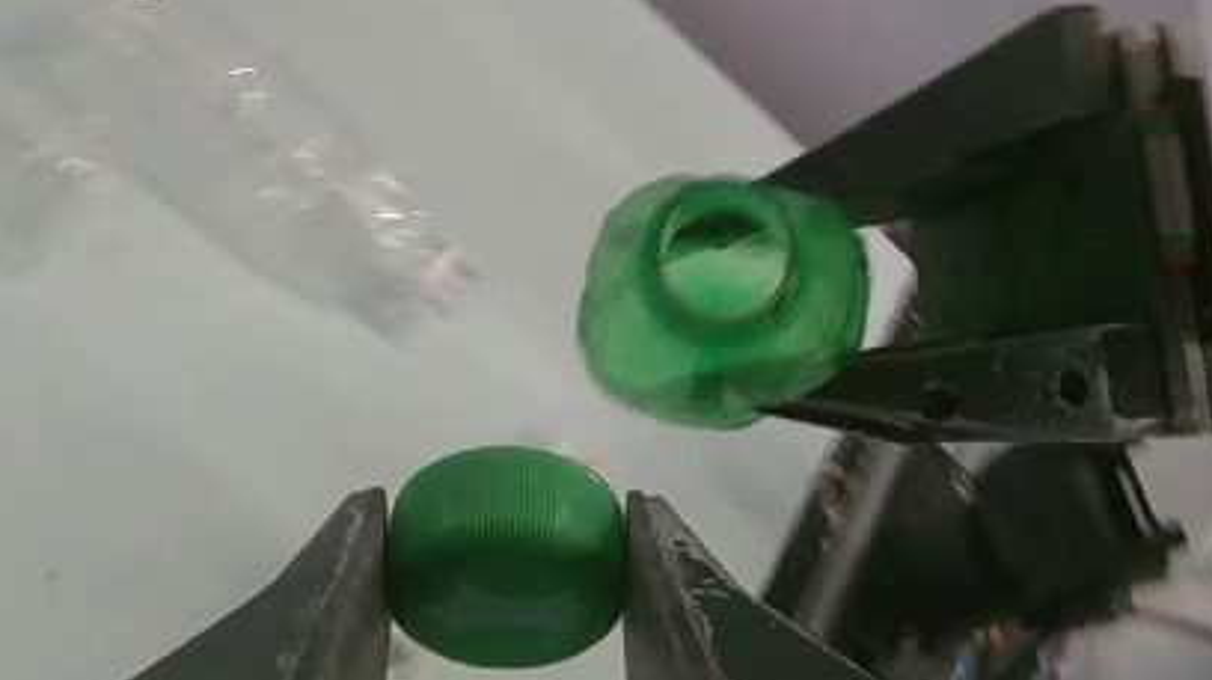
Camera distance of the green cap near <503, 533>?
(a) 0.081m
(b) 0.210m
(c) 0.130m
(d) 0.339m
c
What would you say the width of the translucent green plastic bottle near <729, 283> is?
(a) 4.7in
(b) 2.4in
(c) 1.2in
b
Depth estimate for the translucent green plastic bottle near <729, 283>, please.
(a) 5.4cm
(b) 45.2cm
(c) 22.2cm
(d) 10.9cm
c
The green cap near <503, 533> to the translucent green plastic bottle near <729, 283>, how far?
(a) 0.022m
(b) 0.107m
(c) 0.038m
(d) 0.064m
b
